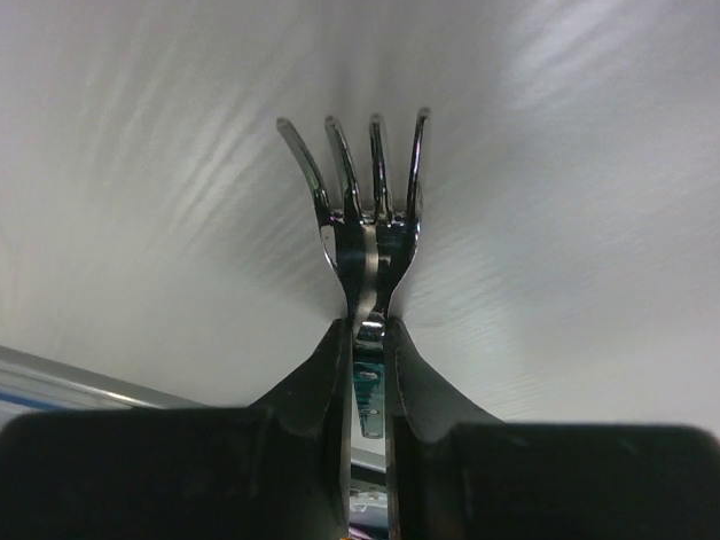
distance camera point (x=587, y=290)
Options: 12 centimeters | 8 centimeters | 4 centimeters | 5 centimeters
12 centimeters

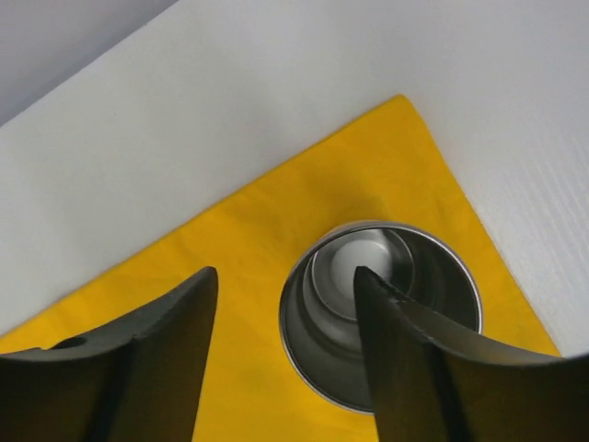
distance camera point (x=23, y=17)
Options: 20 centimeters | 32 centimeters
20 centimeters

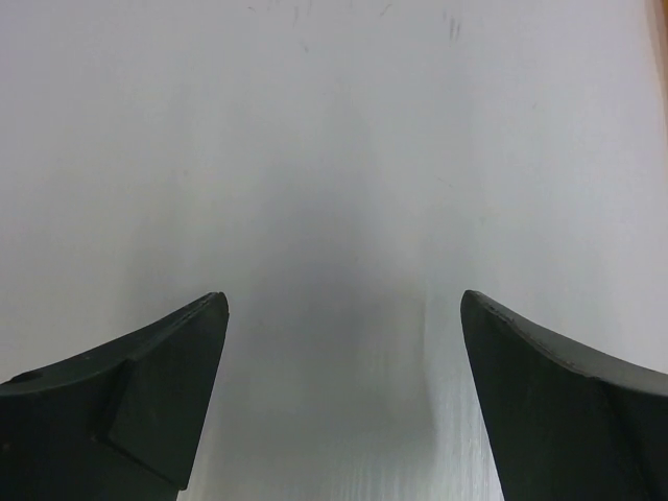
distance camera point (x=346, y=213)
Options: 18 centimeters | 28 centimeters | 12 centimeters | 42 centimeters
18 centimeters

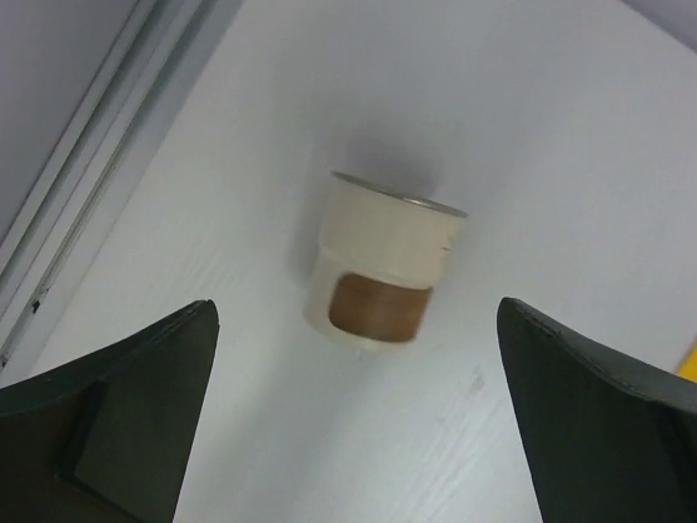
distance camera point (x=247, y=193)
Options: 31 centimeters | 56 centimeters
31 centimeters

